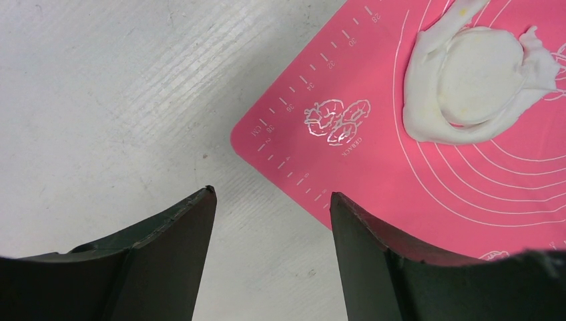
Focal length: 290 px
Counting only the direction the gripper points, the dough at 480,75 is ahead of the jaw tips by 0.083 m.
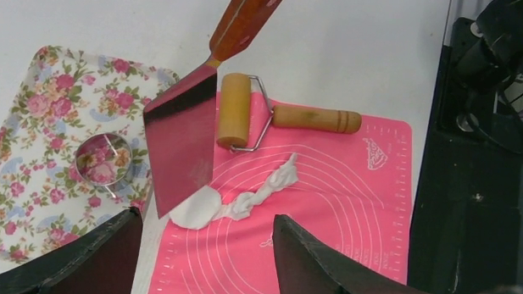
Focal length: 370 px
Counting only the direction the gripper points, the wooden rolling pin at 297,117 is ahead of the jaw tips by 0.284 m.
